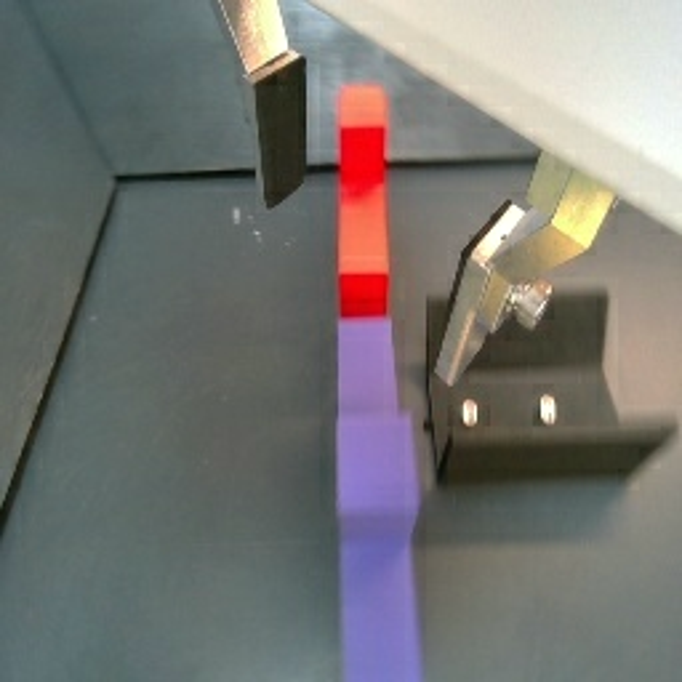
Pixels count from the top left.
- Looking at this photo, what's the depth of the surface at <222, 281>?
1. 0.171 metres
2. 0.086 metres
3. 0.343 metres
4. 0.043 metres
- 3
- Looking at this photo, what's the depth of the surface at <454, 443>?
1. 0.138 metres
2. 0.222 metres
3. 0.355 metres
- 2
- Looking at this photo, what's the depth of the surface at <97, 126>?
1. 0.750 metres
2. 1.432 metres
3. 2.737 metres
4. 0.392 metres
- 4
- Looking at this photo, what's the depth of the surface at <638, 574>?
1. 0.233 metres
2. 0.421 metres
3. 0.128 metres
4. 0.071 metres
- 1
